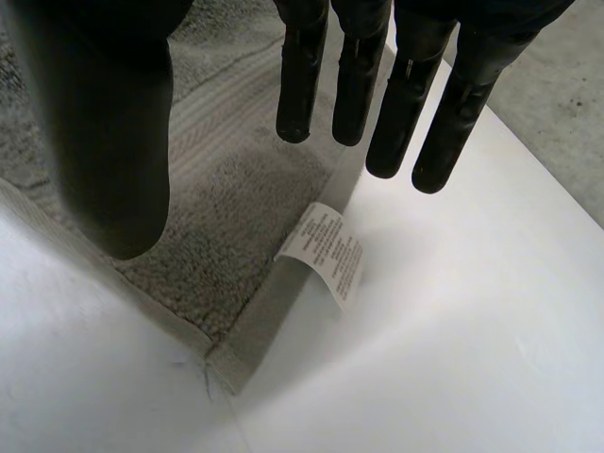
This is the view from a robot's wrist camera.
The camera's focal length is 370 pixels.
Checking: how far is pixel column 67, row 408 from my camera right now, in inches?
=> ~4 inches
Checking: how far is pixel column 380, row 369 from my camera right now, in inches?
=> ~6 inches
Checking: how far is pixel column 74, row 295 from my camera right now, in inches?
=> ~5 inches
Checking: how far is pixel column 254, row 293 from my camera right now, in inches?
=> ~6 inches
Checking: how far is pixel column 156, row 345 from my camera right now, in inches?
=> ~5 inches
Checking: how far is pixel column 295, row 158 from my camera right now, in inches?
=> ~9 inches
